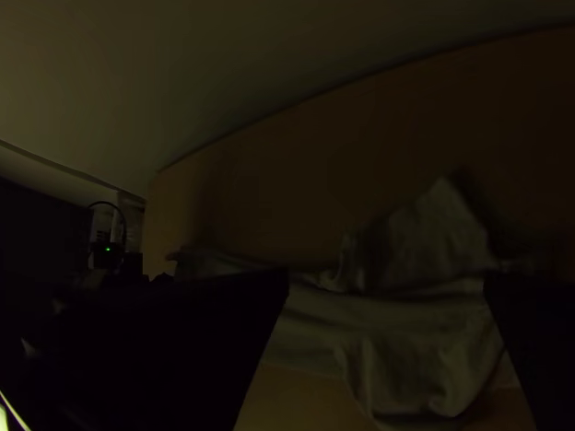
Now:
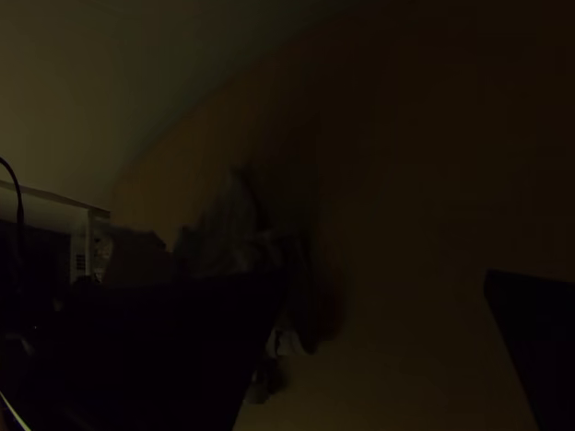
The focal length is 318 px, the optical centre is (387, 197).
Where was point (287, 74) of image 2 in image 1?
[355, 113]
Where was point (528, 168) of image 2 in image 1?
[563, 244]
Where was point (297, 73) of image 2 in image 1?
[366, 115]
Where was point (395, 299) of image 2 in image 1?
[441, 335]
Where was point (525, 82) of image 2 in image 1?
[573, 168]
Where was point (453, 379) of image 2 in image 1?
[478, 402]
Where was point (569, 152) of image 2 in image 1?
out of view
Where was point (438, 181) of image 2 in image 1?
[489, 245]
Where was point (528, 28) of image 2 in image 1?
out of view
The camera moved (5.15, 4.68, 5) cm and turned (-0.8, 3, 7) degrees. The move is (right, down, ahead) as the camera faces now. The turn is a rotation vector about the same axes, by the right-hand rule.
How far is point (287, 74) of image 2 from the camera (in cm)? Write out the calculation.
In image 1: (355, 113)
Lens distortion: too large to triangulate
Depth by eye ≈ 39.0 cm
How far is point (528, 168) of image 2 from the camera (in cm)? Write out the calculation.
In image 1: (563, 244)
Lens distortion: too large to triangulate
Depth by eye ≈ 24.4 cm
